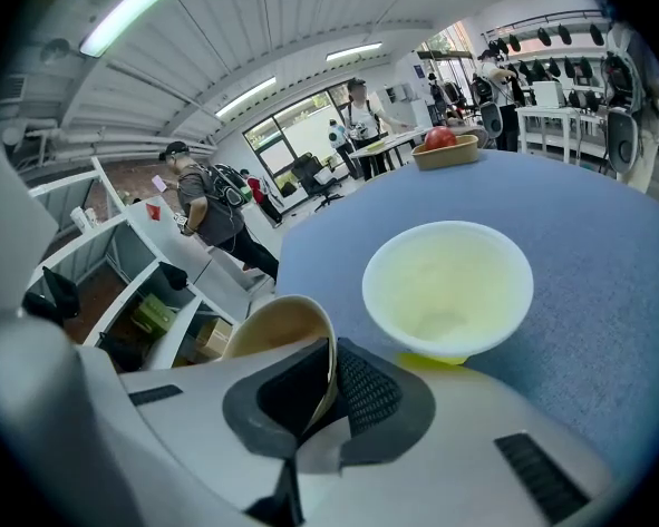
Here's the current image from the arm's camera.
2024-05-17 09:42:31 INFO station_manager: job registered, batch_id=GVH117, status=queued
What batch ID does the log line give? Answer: GVH117
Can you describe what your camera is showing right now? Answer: My gripper is holding a cup-like container beside a pale bowl on a blue table, with several people, shelves and equipment in the room behind.
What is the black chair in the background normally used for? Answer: Sitting on
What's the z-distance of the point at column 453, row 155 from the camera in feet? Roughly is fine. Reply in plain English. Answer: Roughly 1 ft from the viewpoint.
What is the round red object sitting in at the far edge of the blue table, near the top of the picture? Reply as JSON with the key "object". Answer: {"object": "tan basket or tray"}
